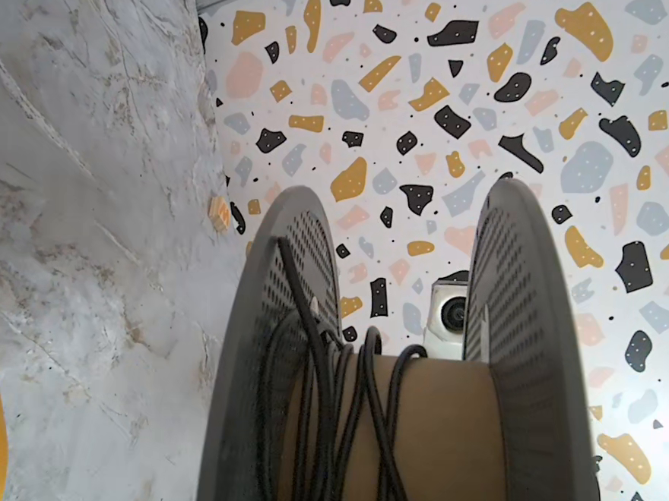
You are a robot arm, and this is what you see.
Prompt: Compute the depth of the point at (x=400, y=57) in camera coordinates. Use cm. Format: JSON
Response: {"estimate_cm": 71}

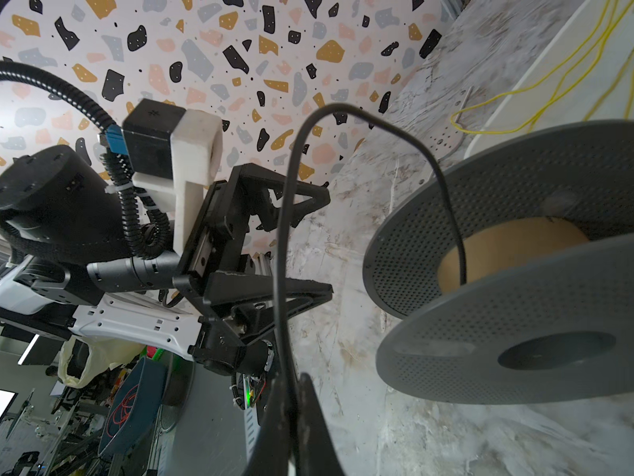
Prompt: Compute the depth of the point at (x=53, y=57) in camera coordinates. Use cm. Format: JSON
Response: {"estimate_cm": 46}

